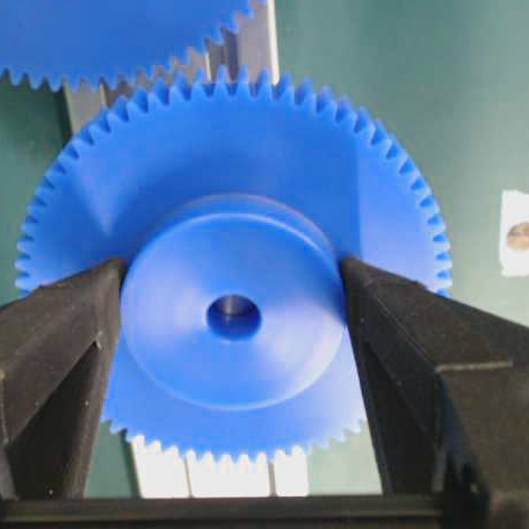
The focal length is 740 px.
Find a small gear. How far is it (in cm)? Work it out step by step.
Location: (245, 194)
Endpoints: (131, 98), (351, 427)
Span in pixels = √((351 − 131)² + (427 − 98)²) = 396 px
Actual span ≈ 9.4 cm
Distance from the camera = focal length × actual span / span in pixels = 740 × 9.4 / 396 = 17.6 cm
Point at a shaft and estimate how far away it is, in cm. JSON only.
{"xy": [231, 305], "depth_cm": 17.2}
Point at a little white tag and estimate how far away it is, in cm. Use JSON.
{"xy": [528, 233], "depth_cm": 26.0}
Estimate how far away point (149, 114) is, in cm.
15.8
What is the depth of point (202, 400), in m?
0.17
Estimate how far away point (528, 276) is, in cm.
26.8
